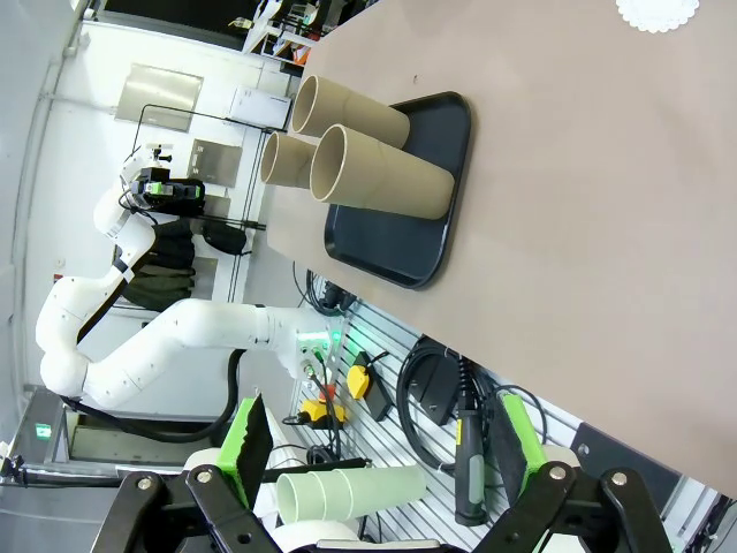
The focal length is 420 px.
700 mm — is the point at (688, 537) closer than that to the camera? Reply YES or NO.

YES.

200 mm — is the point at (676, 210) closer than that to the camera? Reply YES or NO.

NO.

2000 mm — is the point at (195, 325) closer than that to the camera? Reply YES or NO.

YES.

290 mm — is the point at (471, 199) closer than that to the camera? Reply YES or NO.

NO.

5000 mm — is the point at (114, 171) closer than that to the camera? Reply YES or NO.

YES.

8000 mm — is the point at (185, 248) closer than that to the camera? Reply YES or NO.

YES.

